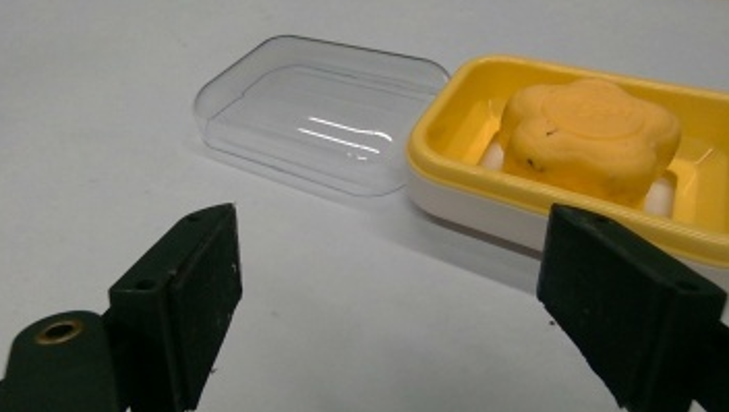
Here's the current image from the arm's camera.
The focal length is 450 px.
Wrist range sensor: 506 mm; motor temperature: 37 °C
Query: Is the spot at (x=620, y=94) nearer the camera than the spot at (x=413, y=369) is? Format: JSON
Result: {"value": false}
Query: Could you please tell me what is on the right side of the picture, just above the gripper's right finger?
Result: It is a yellow and white soap dish with a flower-shaped bar of soap in it.
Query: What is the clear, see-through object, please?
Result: A plastic lid.
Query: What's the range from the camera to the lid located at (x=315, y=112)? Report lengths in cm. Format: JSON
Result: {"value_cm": 26.5}
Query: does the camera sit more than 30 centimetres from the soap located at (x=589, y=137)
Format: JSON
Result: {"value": false}
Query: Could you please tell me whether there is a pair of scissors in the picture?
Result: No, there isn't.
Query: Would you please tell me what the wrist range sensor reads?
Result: The wrist range sensor reads 506 mm.
